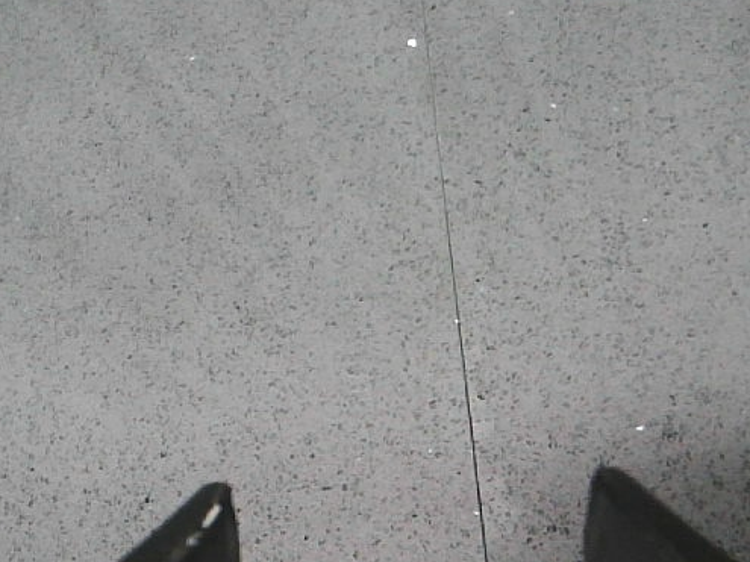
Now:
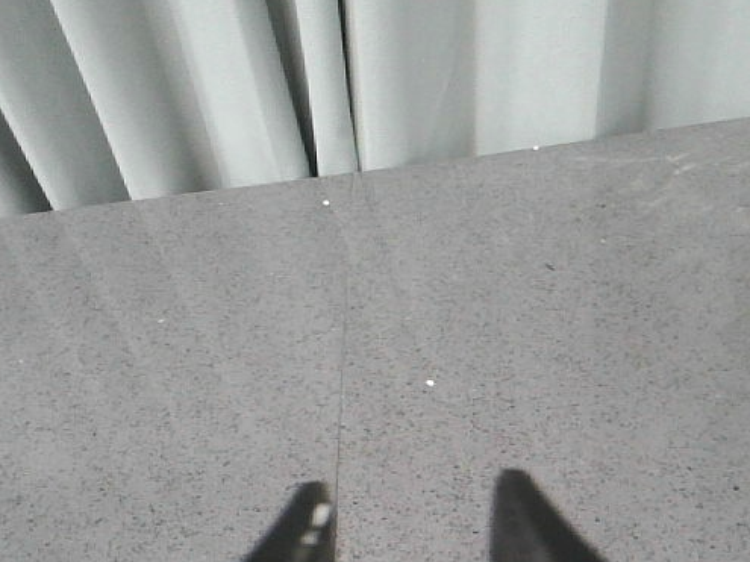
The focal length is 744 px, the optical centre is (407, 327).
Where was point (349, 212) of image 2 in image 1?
out of view
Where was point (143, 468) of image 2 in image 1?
[216, 257]
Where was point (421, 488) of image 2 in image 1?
[560, 253]
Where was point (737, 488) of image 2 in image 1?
out of view
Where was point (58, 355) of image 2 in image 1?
[84, 121]
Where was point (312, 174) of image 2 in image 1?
out of view
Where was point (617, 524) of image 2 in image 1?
out of view
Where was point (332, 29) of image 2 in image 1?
out of view
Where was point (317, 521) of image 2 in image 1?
on the gripper
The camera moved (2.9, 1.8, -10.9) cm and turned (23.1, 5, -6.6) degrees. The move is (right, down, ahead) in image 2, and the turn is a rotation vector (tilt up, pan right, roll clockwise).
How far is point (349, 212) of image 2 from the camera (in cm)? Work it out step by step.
In image 1: out of view, so can't triangulate
Depth by eye ~ 70.0 cm
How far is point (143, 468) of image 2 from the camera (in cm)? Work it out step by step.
In image 1: (216, 257)
Lens distortion: small
Without the rotation = (216, 257) rotated by (-23.1, -5, 6.6) degrees = (127, 539)
Disparity in y = 539 - 468 = 71 px
Pixels from centre = 539 - 327 = 212 px
Depth = (focal length * move down - pixels from centre * move ahead) / disparity = (744 * 1.8 - 212 * (-10.9)) / 71 = (1339.2 - (-2310.8)) / 71 = 3650 / 71 = 51.4 cm
